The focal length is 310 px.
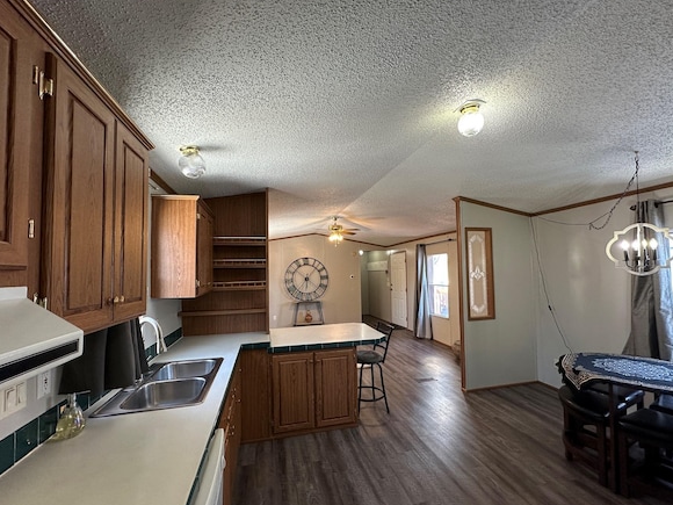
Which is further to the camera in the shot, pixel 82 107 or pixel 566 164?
pixel 566 164

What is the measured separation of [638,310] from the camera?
9.91 ft

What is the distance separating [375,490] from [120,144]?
2554mm

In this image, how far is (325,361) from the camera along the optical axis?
2945mm

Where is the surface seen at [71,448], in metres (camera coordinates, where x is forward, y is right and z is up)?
(1.16, -0.98, -0.73)

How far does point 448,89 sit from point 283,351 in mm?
2397

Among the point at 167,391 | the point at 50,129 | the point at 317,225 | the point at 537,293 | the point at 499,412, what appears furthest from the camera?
the point at 317,225

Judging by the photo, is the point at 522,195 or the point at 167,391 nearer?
the point at 167,391

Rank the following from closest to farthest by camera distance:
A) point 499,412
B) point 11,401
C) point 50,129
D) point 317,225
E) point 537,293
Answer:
point 50,129, point 11,401, point 499,412, point 537,293, point 317,225

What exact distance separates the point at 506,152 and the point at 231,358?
2.85 meters

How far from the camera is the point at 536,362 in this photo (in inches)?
166

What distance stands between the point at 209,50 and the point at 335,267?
21.4 ft

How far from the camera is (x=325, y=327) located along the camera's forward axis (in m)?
3.68

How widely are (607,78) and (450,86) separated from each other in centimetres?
83

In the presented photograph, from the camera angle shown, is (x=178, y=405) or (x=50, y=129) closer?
(x=50, y=129)

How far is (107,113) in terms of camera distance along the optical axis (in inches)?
45.9

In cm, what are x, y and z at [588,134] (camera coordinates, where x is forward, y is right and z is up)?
(227, 185, 86)

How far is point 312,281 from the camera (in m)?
7.46

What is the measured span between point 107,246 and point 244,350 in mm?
1936

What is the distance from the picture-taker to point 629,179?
9.90ft

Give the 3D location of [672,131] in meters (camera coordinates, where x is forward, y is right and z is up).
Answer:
(2.14, 2.33, 0.83)

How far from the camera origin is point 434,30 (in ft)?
4.19

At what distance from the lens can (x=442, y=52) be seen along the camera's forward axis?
55.9 inches
